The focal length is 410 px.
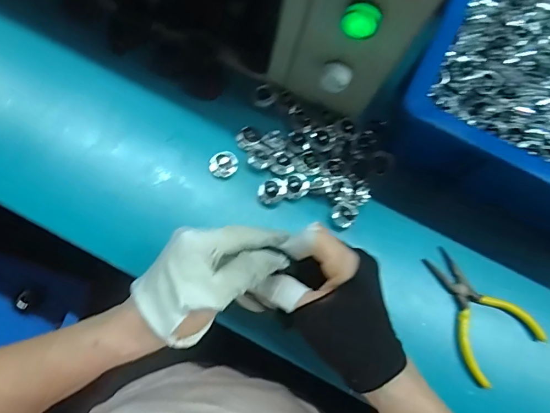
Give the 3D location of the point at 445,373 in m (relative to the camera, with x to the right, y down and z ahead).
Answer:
(0.159, 0.156, 0.398)

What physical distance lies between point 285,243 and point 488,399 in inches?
9.78

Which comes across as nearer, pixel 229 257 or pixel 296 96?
pixel 229 257

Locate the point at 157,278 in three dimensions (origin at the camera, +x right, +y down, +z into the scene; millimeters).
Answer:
(-85, 52, 290)

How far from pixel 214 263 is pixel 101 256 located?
146mm

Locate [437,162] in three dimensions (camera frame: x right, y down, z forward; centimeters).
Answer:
(16.7, -4.6, 44.0)

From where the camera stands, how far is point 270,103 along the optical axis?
434 millimetres

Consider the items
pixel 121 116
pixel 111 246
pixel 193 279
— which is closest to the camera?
pixel 193 279

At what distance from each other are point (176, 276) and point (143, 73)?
263 mm

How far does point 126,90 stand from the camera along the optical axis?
43.4cm

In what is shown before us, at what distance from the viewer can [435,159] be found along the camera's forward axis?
1.440ft

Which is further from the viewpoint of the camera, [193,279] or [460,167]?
[460,167]

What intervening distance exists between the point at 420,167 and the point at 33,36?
17.33 inches

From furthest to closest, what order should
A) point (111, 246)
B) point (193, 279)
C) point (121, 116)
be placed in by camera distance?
point (121, 116)
point (111, 246)
point (193, 279)

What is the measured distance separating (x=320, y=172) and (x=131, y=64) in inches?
9.36

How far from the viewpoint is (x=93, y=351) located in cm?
28.3

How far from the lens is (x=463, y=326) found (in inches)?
15.75

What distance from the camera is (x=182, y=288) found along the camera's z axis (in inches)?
10.90

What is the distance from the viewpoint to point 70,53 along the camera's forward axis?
43.4cm

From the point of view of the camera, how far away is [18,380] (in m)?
0.285

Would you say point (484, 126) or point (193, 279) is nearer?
point (193, 279)

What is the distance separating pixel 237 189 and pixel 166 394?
19.9 cm

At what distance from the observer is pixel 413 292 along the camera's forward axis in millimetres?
414
